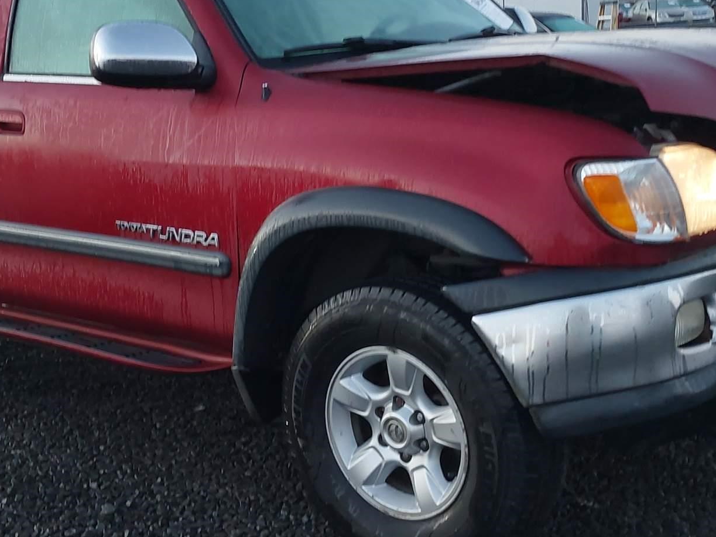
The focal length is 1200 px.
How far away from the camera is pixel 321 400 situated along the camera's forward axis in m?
3.42

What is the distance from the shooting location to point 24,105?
4075 mm

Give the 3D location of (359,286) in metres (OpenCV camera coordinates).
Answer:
(0.00, 0.05, 3.32)

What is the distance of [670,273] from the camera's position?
9.76 feet

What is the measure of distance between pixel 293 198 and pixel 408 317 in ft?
1.69

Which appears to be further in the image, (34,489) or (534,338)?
(34,489)

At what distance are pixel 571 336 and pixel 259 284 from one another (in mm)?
973

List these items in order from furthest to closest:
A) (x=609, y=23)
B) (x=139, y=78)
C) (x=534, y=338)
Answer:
(x=609, y=23), (x=139, y=78), (x=534, y=338)

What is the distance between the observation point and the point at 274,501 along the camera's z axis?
12.8 feet

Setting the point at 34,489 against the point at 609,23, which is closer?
the point at 34,489

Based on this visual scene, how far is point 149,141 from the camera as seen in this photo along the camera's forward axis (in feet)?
12.3

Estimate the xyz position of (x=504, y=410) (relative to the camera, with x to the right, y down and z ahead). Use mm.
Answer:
(362, 351, 3009)

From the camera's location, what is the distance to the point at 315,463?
3.45 m

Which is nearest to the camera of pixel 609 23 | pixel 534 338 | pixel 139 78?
pixel 534 338

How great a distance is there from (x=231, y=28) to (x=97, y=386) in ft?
6.64

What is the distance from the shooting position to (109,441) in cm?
445

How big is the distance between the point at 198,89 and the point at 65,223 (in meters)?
0.74

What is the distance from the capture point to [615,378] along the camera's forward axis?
9.61 feet

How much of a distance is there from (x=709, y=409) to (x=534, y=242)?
64cm

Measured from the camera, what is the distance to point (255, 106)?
11.5 feet

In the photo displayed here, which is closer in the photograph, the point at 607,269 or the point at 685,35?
the point at 607,269

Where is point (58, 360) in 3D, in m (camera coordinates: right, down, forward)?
(-1.39, 0.43, 5.49)

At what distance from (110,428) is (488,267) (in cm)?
201
